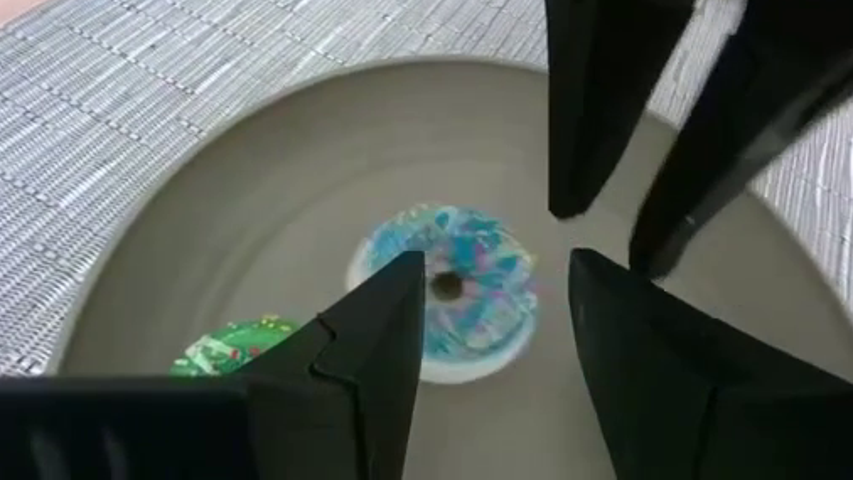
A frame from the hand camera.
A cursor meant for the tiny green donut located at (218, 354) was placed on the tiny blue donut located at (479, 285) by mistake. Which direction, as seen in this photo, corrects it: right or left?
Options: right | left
left
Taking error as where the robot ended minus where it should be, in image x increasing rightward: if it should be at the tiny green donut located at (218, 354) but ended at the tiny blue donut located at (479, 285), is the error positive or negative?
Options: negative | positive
positive
